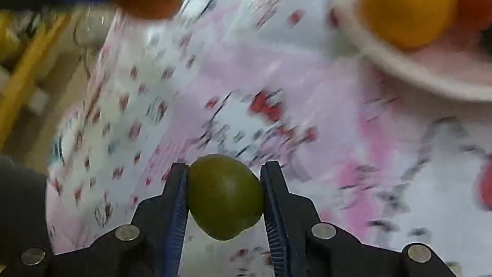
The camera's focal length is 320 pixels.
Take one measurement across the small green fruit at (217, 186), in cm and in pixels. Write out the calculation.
True span ~ 3.2 cm
Opposite edges: (200, 157), (245, 230)
Apparent span = sqrt((245 - 200)**2 + (230 - 157)**2) = 86 px
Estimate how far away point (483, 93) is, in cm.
12.1
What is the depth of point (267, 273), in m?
0.146
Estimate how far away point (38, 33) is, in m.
1.337
